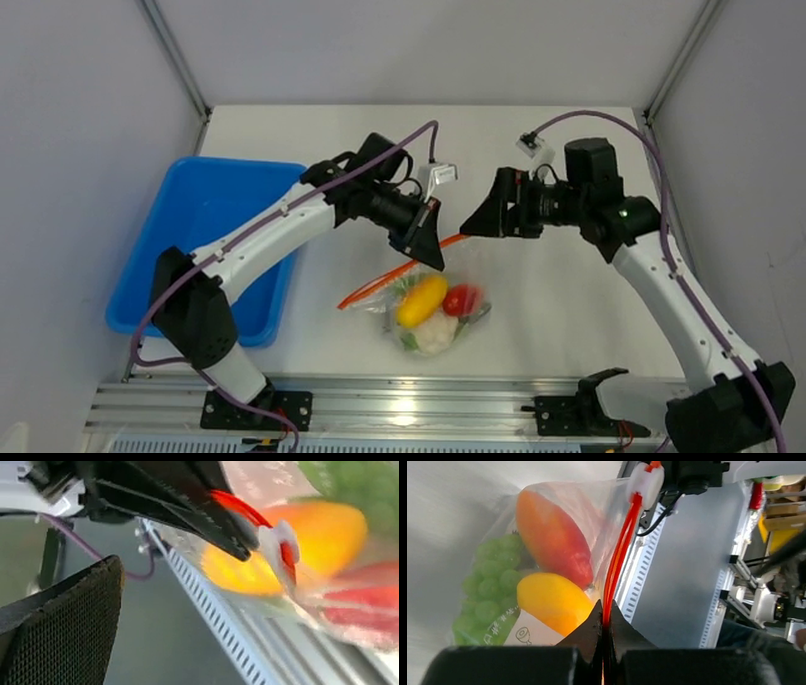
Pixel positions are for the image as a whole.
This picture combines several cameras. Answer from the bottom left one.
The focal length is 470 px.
**Question for the scene: gripper goes 0.07 m ahead in its facing direction — is the slider near (283, 548) still beyond it?**
No

**Are you pointing at the slider near (283, 548) closely enough that the miss is under 0.04 m?**
No

